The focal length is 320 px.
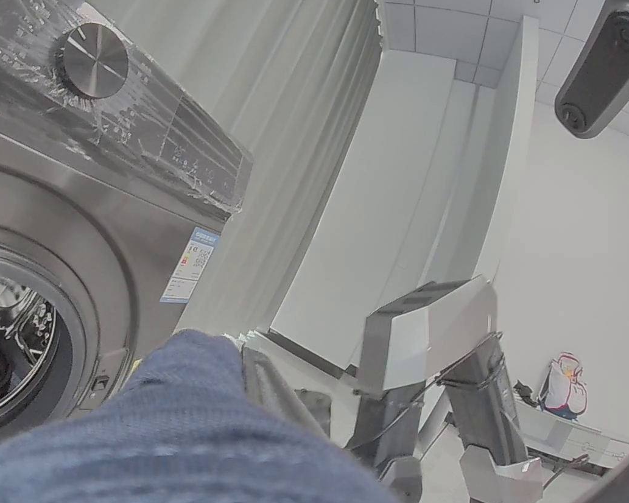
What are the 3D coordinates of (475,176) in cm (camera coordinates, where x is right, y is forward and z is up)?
(144.9, 271.1, 59.4)

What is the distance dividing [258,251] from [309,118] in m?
0.87

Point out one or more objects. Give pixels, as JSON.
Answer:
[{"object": "blue garment", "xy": [179, 497]}]

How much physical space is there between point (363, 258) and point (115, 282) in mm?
2458

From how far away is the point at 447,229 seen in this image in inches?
105.85

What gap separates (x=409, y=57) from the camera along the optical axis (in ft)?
9.24

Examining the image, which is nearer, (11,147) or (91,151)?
(11,147)

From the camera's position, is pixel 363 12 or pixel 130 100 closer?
pixel 130 100

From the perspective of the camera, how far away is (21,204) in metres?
0.17

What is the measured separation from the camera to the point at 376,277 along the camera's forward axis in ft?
8.75

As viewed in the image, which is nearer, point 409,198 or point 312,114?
point 312,114

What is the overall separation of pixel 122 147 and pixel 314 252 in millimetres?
2497

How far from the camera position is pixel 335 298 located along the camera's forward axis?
267.5cm

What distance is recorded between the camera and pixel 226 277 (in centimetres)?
169.8

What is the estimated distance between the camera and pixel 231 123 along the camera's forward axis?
1.17 m

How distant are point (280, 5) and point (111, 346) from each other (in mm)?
1436

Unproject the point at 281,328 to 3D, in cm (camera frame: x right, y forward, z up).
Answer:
(-25.9, 268.8, -65.0)

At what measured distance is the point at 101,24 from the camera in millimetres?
155
